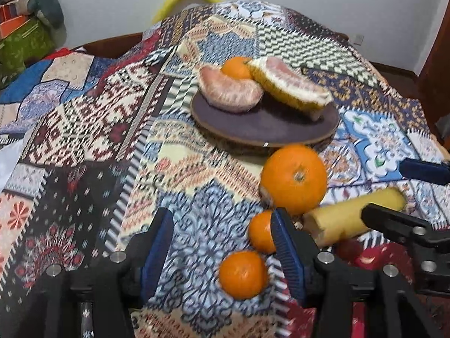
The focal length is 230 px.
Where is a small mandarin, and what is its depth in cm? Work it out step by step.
Pixel: (236, 67)
Edge pixels: (220, 69), (248, 68)
Apparent span = √((248 - 220)² + (69 - 68)²) = 28 px
Real span ≈ 3.9 cm
Depth = focal length · real span / apparent span = 230 · 3.9 / 28 = 32.0 cm
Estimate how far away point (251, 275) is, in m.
0.143
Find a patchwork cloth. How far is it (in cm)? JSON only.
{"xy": [80, 123], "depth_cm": 26.6}
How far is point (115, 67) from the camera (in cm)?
49.4
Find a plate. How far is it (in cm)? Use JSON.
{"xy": [265, 129], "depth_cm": 26.9}
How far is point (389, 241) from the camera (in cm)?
17.0
